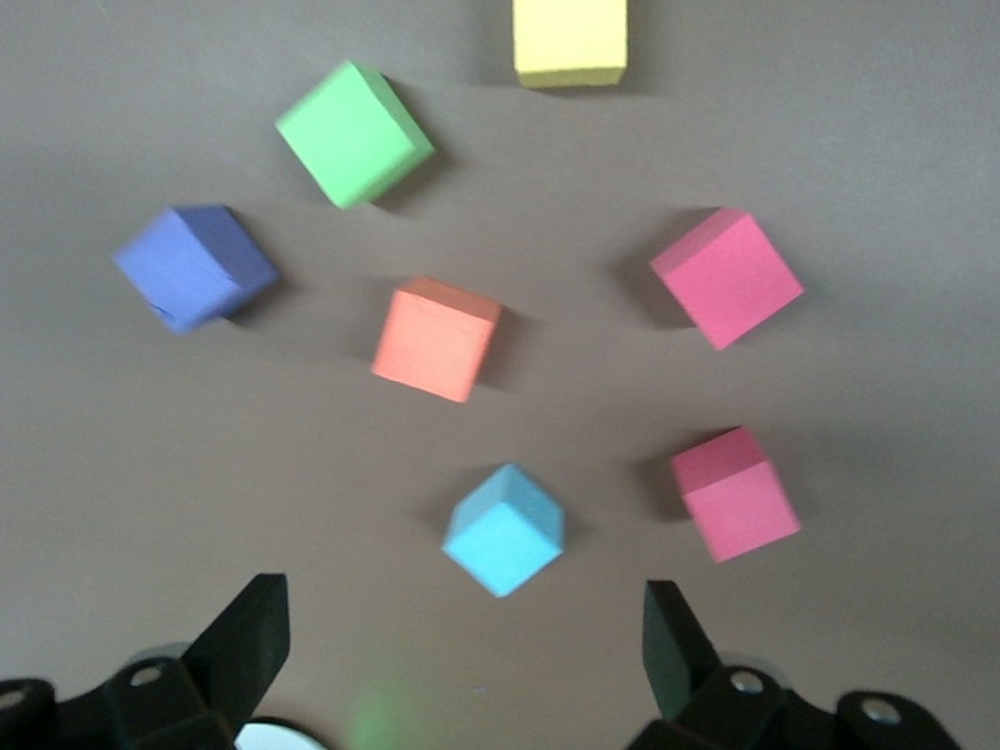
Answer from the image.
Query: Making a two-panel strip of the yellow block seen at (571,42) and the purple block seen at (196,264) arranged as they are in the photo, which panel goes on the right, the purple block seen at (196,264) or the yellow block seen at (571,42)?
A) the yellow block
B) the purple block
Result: A)
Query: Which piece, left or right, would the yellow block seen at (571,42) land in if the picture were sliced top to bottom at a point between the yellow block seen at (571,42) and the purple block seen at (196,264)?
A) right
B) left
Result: A)
